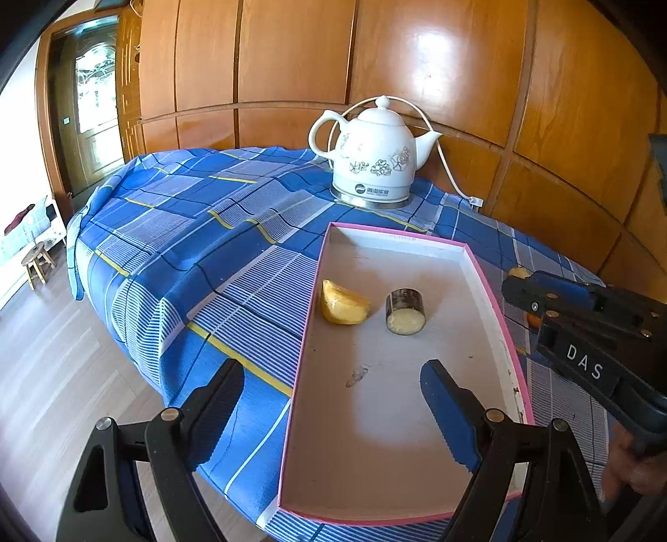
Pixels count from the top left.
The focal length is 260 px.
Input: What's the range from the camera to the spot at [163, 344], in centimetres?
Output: 19.3
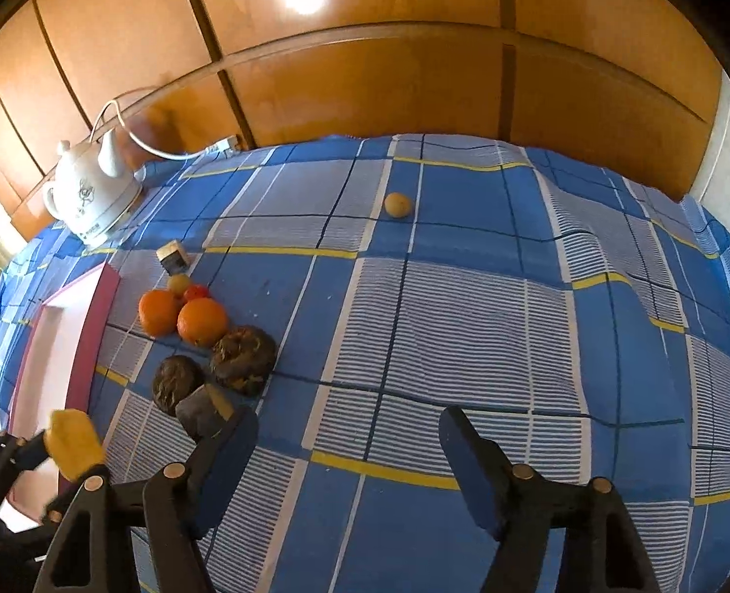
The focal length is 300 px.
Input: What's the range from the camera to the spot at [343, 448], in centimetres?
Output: 16.0
